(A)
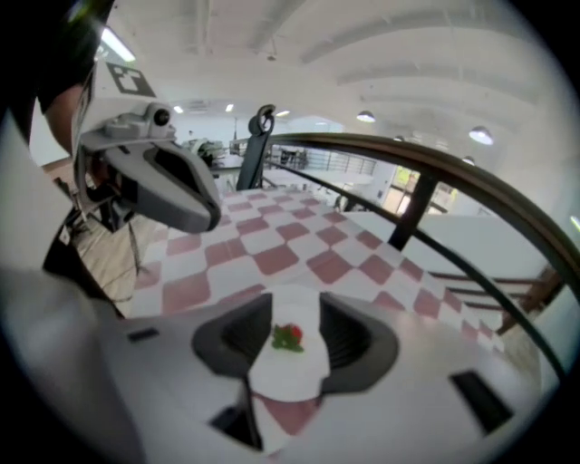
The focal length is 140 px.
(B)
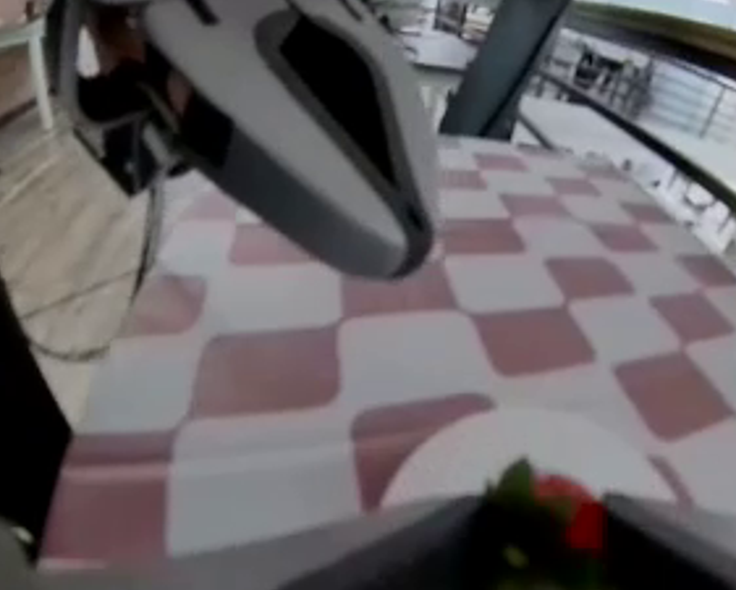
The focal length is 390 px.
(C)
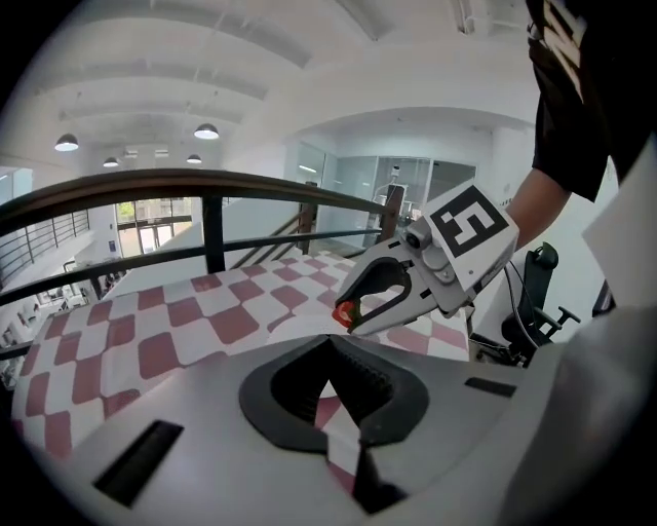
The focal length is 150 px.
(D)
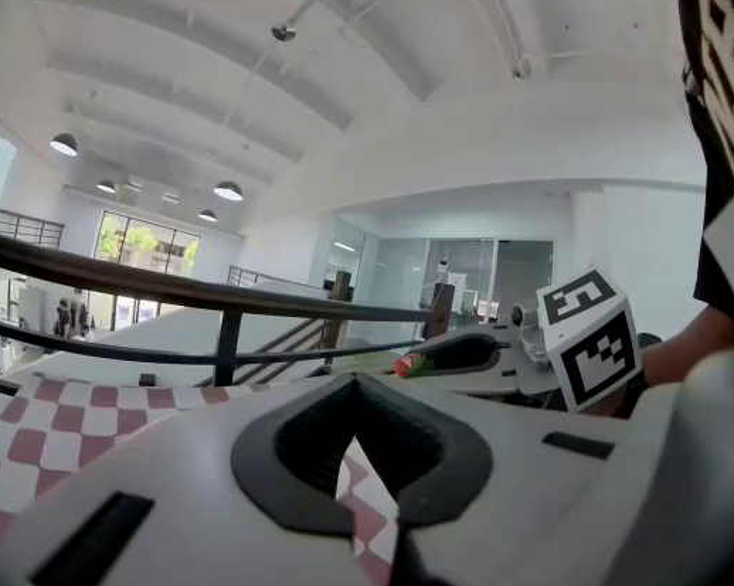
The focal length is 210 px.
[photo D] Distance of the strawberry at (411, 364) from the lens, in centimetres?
Roughly 20.2 cm.
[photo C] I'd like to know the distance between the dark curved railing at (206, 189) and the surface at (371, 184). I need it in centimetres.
Best guess: 397.1 cm.
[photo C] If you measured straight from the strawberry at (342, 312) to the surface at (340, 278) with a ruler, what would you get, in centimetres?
Somewhere around 30.6 cm.
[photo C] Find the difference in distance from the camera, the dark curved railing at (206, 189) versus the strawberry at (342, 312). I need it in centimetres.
Around 17.5 cm deeper.
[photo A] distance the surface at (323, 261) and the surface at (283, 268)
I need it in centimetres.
About 8.5 cm, straight-line.
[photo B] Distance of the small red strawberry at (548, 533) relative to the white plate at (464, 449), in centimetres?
roughly 9.5 cm
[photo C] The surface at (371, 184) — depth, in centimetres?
The surface at (371, 184) sits about 361.6 cm away.
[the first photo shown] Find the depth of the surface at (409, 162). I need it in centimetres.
Looks like 30.5 cm.
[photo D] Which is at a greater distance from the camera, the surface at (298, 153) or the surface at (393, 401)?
The surface at (298, 153) is more distant.
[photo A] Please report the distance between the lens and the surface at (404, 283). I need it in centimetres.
The depth is 23.3 cm.
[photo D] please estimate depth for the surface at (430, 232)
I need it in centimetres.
The camera is 398.4 cm from the surface at (430, 232).
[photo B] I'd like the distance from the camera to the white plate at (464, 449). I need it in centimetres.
18.8 cm from the camera.
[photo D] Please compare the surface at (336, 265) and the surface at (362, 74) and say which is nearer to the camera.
The surface at (362, 74) is nearer the lens.
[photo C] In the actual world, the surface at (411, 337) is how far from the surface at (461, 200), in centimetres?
It's about 26.8 cm.
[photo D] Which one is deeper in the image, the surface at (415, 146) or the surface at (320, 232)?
It's the surface at (320, 232).
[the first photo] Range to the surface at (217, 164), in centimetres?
Somewhere near 111.5 cm.
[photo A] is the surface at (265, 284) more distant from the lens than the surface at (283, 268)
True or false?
False.
